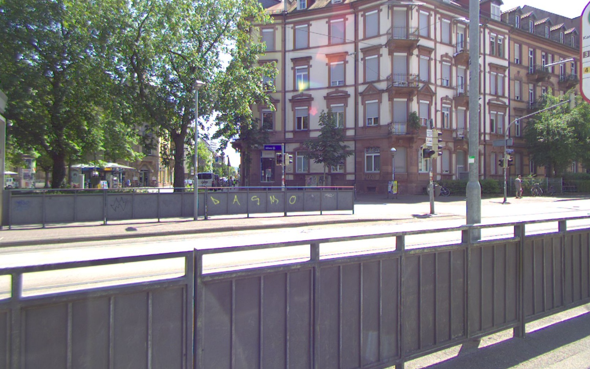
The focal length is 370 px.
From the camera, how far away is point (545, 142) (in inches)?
1314

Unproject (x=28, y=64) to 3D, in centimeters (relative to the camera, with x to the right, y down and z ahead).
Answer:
(-1208, -524, 1661)

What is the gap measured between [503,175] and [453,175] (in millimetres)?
3936

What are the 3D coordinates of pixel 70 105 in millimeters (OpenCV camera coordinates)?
(-10760, -3646, 17641)

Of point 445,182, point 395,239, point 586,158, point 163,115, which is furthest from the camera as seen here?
point 586,158

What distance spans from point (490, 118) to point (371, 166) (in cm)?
1430

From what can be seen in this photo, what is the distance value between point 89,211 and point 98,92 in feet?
36.7

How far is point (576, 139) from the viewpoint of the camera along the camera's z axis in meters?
33.3

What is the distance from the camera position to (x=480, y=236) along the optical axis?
9.22m

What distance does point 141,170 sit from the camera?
211 ft

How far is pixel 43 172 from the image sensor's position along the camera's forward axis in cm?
4913

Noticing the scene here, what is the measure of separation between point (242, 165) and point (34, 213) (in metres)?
26.5

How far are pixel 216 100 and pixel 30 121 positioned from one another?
859 centimetres

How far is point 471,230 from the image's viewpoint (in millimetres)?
10148

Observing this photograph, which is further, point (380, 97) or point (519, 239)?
point (380, 97)

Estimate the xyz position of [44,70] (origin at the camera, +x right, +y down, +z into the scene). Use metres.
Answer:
(-13.60, -5.94, 19.91)

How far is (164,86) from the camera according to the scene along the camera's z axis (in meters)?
19.4

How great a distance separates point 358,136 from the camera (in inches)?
1232

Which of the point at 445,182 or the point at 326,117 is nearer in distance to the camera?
the point at 326,117

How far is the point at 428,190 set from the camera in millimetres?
15338

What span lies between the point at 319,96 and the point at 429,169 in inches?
758

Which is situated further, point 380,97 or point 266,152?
point 266,152

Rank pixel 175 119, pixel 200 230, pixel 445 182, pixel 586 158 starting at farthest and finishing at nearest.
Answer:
pixel 586 158 > pixel 445 182 > pixel 175 119 > pixel 200 230
